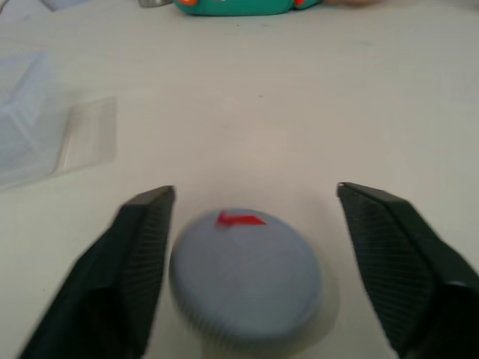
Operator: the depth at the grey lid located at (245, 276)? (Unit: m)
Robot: 0.080
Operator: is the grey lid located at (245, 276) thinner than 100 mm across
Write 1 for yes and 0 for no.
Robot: 1
